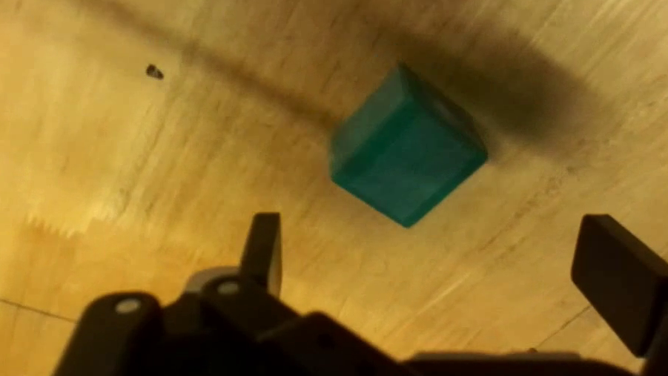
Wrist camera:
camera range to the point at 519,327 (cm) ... 25
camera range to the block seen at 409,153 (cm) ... 17
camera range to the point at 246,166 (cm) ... 21
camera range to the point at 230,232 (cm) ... 23
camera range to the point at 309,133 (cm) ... 20
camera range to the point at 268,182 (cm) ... 21
